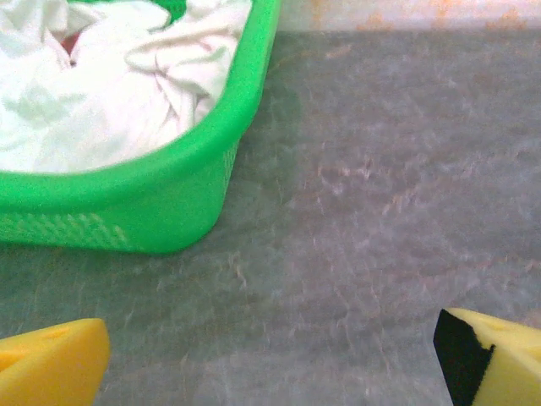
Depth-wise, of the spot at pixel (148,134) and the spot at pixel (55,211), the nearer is the spot at pixel (55,211).
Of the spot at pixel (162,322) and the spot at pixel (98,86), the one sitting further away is the spot at pixel (98,86).
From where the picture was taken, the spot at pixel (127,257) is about 7.9 inches away.
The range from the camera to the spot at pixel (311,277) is 7.2 inches.
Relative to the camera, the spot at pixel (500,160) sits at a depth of 8.9 inches.
